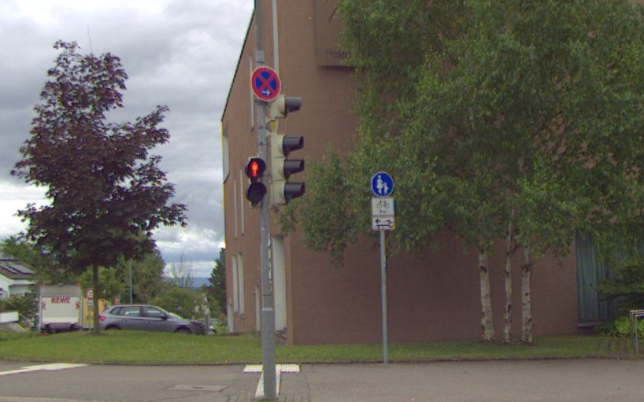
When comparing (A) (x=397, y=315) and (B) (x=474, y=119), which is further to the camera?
(A) (x=397, y=315)

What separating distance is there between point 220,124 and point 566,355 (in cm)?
2912

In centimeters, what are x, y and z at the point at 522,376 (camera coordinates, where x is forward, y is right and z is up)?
(1102, 288, -243)

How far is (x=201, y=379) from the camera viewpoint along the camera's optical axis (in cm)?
1068

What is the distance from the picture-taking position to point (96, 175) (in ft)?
70.6

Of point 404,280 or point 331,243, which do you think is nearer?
point 331,243

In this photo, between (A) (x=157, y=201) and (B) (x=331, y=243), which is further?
(A) (x=157, y=201)

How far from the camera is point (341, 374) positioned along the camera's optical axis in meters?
11.3

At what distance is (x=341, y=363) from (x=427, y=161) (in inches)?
153

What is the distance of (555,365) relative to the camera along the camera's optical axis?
485 inches

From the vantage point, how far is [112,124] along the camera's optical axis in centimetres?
2111

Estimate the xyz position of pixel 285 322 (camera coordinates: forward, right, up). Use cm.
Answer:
(1897, -90, -291)

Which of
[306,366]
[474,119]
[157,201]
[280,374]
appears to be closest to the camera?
[280,374]

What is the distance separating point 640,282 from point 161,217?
12.6 metres

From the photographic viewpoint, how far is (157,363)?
1263cm

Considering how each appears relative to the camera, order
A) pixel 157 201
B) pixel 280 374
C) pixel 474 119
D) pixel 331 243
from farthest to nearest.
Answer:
pixel 157 201 → pixel 331 243 → pixel 474 119 → pixel 280 374

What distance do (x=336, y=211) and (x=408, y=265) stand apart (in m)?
3.83

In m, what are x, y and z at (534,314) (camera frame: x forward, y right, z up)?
(20.04, 5.53, -2.84)

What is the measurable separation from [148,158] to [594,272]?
43.2 feet

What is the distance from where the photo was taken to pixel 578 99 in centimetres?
1405

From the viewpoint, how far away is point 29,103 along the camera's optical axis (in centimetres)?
2250

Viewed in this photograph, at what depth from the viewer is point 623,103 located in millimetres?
13851

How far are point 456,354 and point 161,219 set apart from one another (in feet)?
35.0
